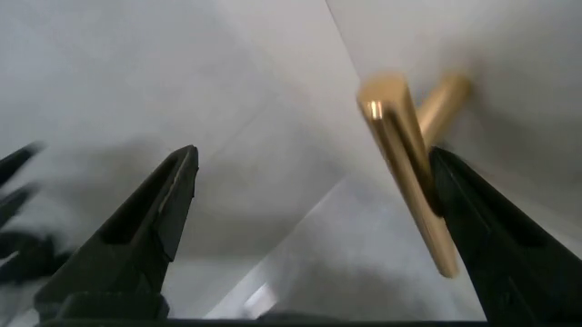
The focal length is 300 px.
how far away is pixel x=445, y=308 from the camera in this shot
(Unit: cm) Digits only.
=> 61.7
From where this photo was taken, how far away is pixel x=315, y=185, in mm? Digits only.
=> 841
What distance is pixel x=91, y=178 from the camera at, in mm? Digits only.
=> 533
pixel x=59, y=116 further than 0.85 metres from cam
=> No.
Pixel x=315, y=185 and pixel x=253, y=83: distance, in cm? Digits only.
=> 36.9
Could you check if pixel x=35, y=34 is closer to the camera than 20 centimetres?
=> No.
